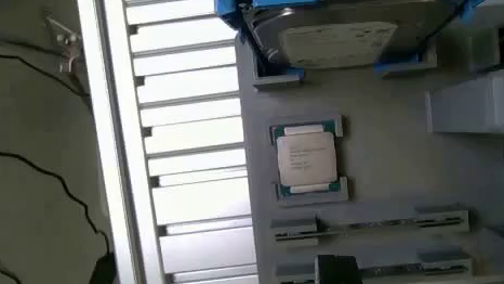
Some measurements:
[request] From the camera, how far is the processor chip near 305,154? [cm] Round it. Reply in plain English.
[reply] The distance from the camera to the processor chip near 305,154 is 31 cm.
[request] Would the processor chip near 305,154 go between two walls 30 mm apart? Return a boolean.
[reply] false
